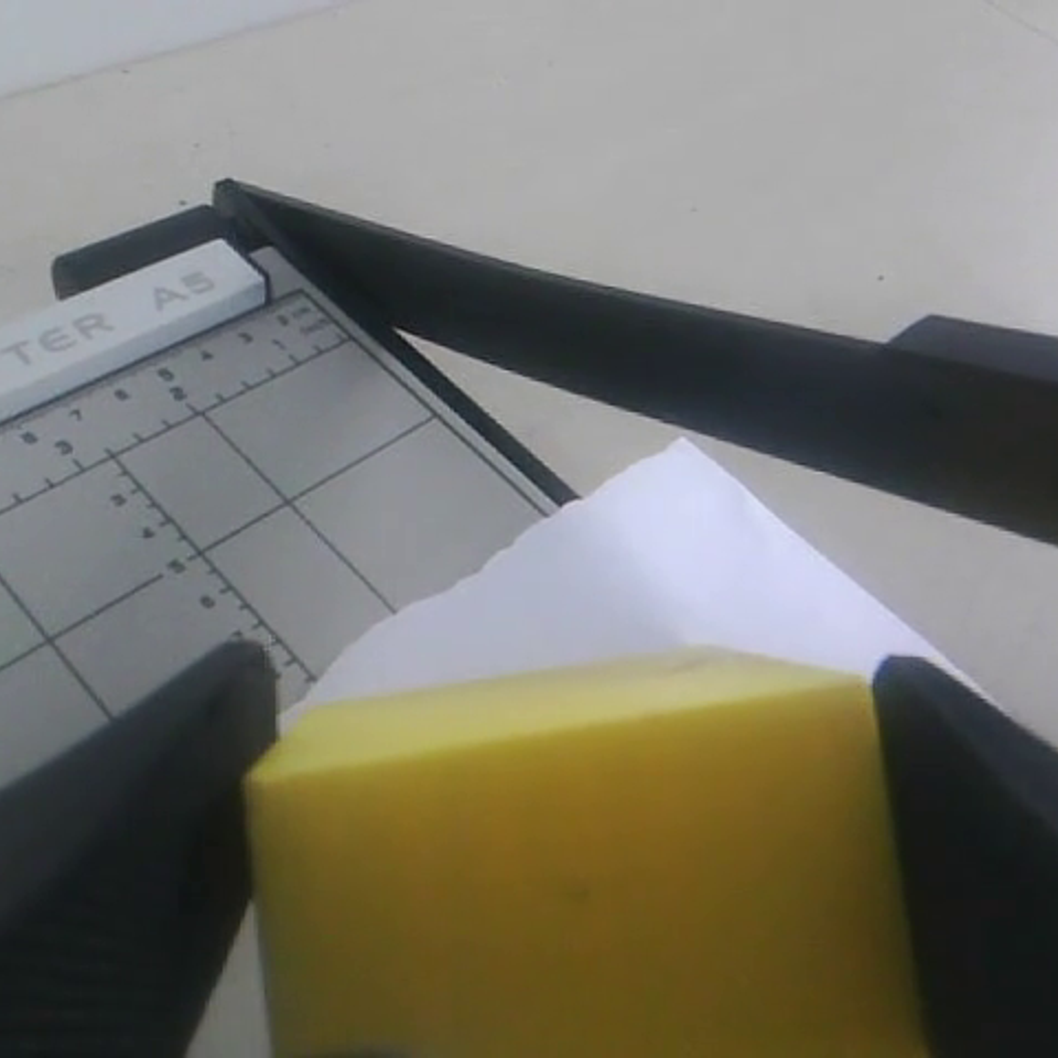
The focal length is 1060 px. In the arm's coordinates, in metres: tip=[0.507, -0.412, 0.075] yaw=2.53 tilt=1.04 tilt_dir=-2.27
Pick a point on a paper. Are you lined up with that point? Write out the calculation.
Paper: pixel (668, 560)
Where the gripper would land if it went straight down: (471, 983)
Offset right in the picture ≈ 0.032 m
Offset up in the picture ≈ 0.075 m
Picture right, in the arm's axes = (cos(yaw), sin(yaw)) = (cos(2.53), sin(2.53)) = (-0.819, 0.574)
Picture up, in the arm's axes = (-sin(yaw), cos(yaw)) = (-0.574, -0.819)
Move = offset right × picture right + offset up × picture up = 0.032 × (-0.819, 0.574) + 0.075 × (-0.574, -0.819) = (-0.069, -0.043) m
Goal = tip + move = (0.507, -0.412) + (-0.069, -0.043) = (0.438, -0.455) m
Length of the move = √((-0.069)² + (-0.043)²) = 0.081 m
Lined up (within 0.02 m)? 0.081 ≥ 0.02, so no
